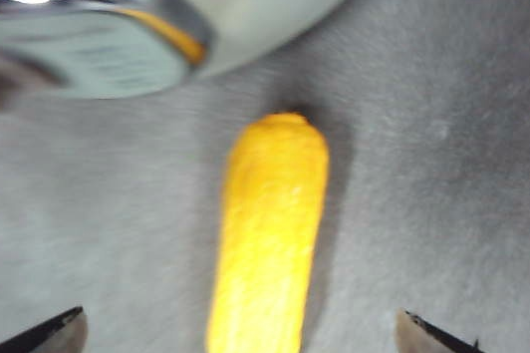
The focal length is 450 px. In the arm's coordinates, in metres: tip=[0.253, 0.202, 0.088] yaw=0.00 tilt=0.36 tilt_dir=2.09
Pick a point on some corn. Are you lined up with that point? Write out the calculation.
Corn: at (266, 275)
Going straight down, the gripper lands at: (269, 294)
Gap right in the image: about -0.001 m
Gap up in the image: about 0.008 m
Image right, in the arm's axes = (cos(yaw), sin(yaw)) = (cos(0.00), sin(0.00)) = (1.000, 0.000)
Image up, in the arm's axes = (-sin(yaw), cos(yaw)) = (0.000, 1.000)
Move = gap right * image right + gap up * image up = -0.001 * (1.000, 0.000) + 0.008 * (0.000, 1.000) = (-0.001, 0.008) m
Target = tip + move = (0.253, 0.202) + (-0.001, 0.008) = (0.252, 0.210) m
Distance to move = sqrt((-0.001)^2 + 0.008^2) = 0.008 m
Lined up (within 0.02 m)? 0.008 < 0.02, so yes
